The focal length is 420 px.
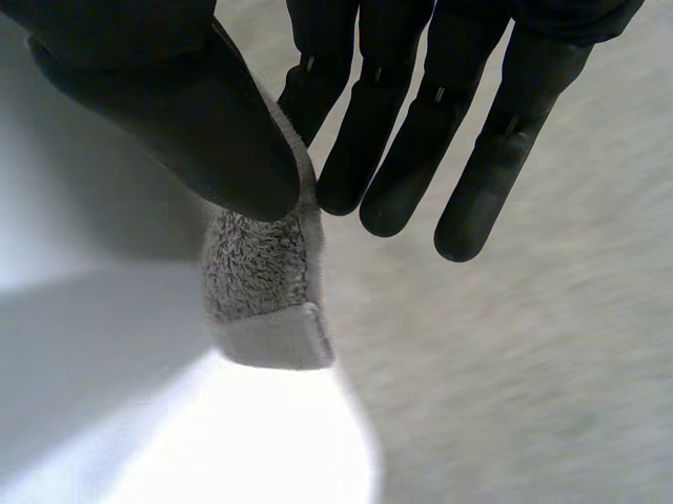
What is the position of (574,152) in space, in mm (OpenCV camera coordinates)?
(295, -117, 501)

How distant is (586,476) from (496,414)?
5.33 inches

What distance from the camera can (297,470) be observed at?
1.239 ft

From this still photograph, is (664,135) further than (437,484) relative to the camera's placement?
No

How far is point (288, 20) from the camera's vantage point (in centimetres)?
56.0

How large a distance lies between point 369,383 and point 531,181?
34.8cm

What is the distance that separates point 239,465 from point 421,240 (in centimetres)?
35.3

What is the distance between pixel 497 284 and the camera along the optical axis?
53.8 cm

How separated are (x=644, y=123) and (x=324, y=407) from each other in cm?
50.5

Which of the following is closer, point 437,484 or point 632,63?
point 632,63

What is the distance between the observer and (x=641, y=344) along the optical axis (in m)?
0.507

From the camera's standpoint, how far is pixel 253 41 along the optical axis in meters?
0.572

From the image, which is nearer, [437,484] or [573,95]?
[573,95]

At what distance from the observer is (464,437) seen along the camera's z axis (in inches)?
22.42

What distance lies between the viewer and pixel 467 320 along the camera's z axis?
0.551m

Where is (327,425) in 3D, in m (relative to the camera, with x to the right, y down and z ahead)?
(-0.006, 0.204, 0.476)

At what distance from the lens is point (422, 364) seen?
0.571 meters
